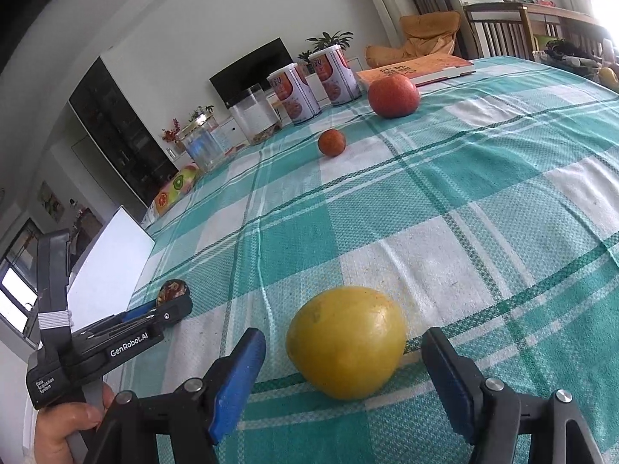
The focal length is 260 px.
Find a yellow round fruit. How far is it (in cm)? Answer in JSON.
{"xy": [346, 340], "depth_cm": 9.7}
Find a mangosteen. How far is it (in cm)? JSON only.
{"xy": [171, 290], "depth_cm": 21.1}
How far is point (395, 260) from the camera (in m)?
0.158
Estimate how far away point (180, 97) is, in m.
2.087
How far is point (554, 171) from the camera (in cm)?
14.4
